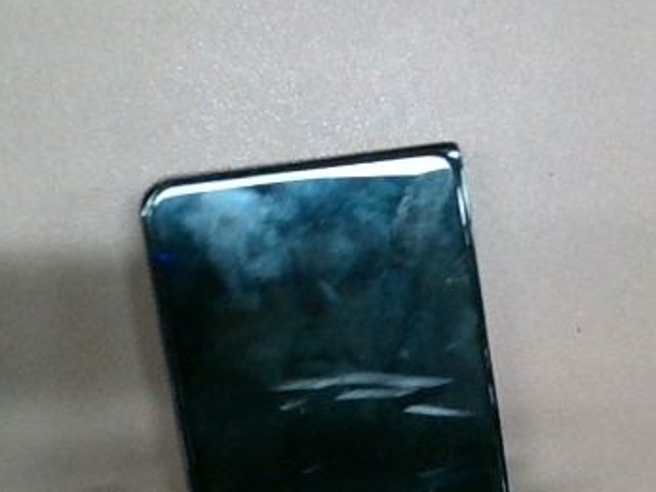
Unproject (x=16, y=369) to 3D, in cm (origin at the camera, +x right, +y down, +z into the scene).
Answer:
(-6.6, 2.6, 16.6)

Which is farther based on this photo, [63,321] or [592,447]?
[592,447]

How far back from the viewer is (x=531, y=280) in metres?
0.183

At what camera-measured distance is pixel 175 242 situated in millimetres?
161

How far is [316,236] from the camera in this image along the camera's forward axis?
16.4cm

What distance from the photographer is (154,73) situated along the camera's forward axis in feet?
0.548

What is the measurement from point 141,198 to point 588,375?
11.9cm

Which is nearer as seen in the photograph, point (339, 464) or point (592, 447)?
point (339, 464)

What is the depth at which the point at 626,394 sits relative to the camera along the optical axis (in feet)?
0.620

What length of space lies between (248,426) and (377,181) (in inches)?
2.40

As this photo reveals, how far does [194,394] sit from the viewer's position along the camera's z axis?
16.3 cm

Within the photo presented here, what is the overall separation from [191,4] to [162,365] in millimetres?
81

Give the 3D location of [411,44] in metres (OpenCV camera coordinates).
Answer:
(0.020, -0.048, 0.175)

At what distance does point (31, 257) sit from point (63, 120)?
1.18 inches

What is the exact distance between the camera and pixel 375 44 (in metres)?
0.174

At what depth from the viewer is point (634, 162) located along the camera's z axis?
0.186 metres
